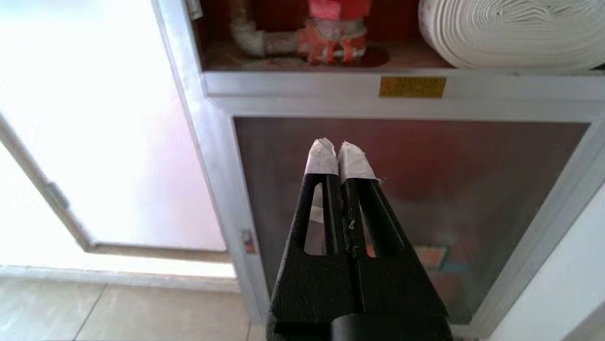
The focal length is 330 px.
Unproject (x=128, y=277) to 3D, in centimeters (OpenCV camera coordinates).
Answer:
(-66.1, 40.6, 128.8)

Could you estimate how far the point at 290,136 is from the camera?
1.812 feet

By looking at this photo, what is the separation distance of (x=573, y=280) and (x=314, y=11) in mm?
664

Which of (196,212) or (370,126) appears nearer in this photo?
(370,126)

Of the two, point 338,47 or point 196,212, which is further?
point 196,212

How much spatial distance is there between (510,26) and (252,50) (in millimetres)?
370

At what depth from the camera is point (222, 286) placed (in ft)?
4.130

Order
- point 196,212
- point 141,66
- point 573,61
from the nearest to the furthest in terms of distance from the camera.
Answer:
point 573,61 → point 141,66 → point 196,212

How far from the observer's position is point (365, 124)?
1.709 ft

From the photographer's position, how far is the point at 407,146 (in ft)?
1.771

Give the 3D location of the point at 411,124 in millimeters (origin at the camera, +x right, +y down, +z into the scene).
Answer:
(168, -71, 511)

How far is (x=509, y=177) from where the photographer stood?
55.9 cm

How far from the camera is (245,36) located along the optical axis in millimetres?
519

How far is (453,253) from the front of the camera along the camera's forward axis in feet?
2.357

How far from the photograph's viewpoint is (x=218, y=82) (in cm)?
49.9

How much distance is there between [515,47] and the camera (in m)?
0.454

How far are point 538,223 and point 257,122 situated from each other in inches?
21.78

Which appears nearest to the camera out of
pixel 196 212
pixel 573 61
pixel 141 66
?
pixel 573 61

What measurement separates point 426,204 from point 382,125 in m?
0.202

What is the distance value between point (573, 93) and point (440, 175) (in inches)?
8.55

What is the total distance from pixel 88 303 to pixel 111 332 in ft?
0.567

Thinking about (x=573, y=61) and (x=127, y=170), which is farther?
(x=127, y=170)

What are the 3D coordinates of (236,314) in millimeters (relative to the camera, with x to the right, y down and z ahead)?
(-236, 522, 1222)
